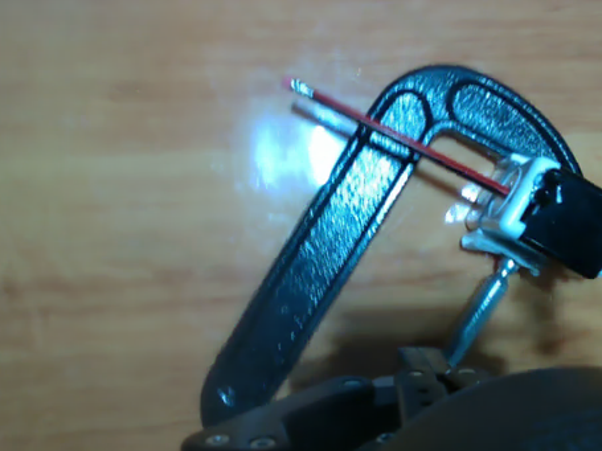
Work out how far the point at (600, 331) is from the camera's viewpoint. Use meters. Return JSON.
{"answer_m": 0.386}
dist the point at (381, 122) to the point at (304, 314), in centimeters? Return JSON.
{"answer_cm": 13.2}
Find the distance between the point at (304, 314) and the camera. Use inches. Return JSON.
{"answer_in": 15.1}
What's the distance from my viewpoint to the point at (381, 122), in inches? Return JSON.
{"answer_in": 14.9}
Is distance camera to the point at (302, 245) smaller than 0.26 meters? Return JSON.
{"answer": false}
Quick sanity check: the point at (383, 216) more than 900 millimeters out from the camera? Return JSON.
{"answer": false}
